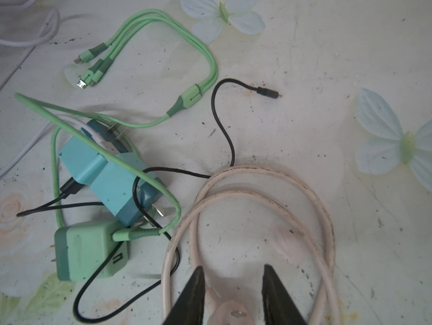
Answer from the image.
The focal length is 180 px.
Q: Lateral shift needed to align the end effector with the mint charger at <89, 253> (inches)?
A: left by 4.4 in
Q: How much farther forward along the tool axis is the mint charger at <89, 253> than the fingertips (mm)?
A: roughly 40 mm
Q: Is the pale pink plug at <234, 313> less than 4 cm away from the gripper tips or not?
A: no
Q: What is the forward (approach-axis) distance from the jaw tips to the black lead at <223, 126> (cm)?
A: roughly 12.5 cm
